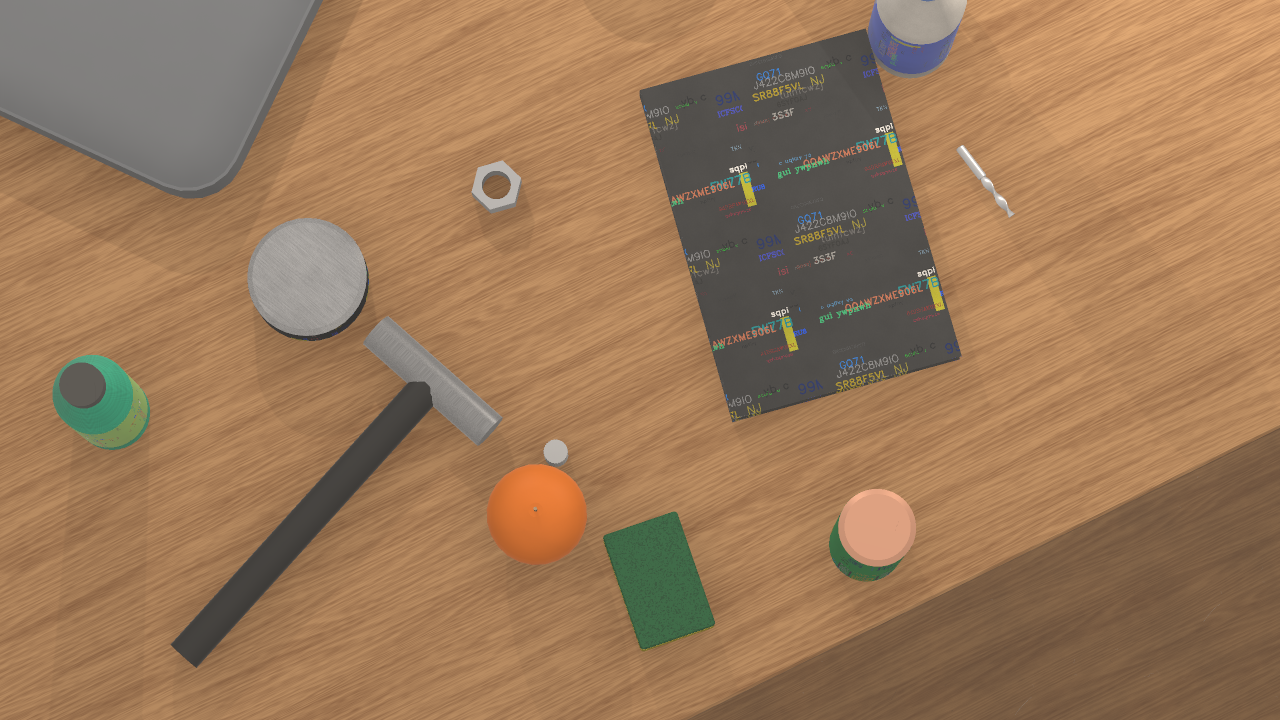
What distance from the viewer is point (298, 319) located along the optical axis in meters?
2.691

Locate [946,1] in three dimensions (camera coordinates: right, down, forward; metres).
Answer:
(0.210, -0.246, 2.599)

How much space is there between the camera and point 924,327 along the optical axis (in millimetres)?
2709

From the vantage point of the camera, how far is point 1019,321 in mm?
2726

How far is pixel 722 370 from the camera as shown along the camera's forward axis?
270.4 cm

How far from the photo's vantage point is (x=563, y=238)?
8.972 ft

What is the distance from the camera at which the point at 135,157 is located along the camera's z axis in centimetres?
274.0

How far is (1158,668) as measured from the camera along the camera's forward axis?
11.189 ft

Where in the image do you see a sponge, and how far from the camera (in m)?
(659, 581), 2.674 m

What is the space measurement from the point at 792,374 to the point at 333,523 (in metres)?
0.344

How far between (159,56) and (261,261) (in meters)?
0.178

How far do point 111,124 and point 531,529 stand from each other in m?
0.433

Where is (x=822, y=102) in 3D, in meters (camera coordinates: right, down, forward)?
(0.131, -0.185, 2.731)

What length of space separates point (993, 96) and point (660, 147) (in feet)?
0.806

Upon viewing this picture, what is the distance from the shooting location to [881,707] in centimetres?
340.6

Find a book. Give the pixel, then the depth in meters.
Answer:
(799, 225), 2.719 meters
